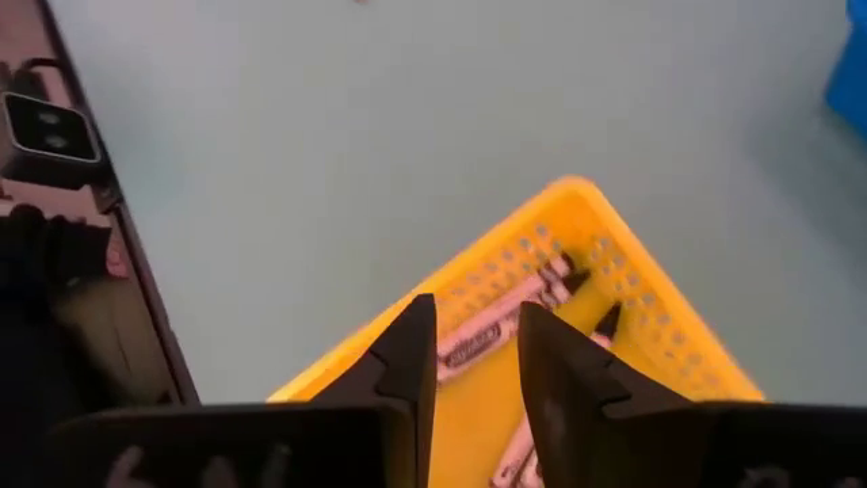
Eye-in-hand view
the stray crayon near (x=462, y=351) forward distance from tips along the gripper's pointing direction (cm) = 6
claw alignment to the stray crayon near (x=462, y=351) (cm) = left by 0 and down by 5
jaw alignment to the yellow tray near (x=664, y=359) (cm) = right by 7 and down by 3
